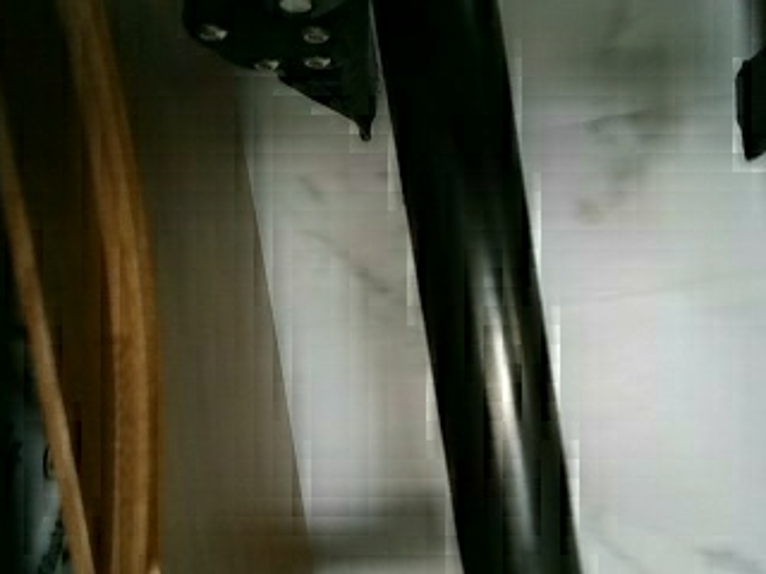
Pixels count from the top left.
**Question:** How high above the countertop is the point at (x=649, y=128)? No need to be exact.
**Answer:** 0 centimeters

